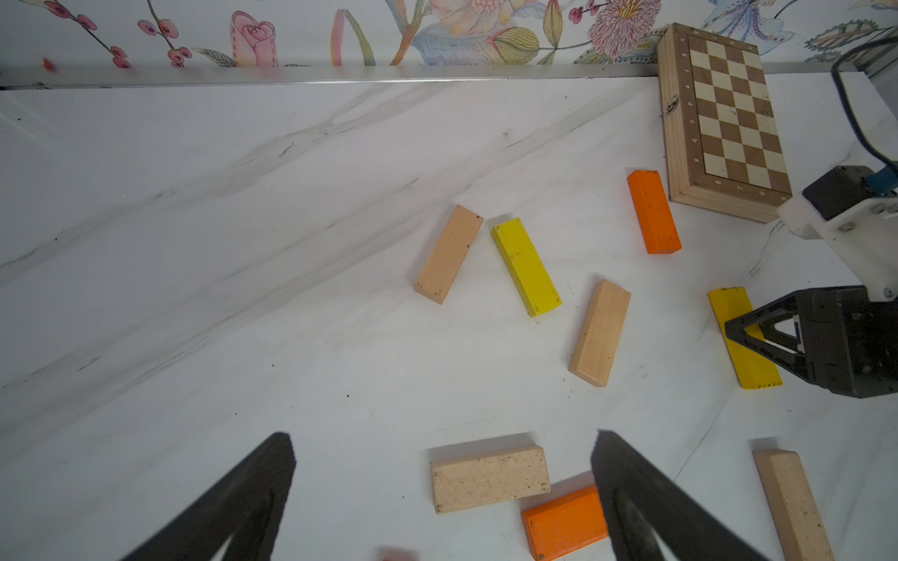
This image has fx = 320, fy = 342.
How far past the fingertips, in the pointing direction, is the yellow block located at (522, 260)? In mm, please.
206 millimeters.
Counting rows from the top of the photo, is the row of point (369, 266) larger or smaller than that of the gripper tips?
Smaller.
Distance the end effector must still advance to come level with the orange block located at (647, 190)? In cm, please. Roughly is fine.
28 centimeters.
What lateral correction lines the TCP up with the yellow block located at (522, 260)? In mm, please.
72 millimeters to the right.
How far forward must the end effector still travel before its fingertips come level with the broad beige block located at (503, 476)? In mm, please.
85 millimeters.
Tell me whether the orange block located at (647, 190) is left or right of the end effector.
Right.
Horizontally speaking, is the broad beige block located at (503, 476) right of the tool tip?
Yes.
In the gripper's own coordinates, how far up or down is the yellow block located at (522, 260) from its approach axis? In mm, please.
35 millimeters down.
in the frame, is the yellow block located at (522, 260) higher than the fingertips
Yes.
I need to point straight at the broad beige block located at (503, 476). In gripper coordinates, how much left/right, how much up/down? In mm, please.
44 millimeters to the right; 147 millimeters down.
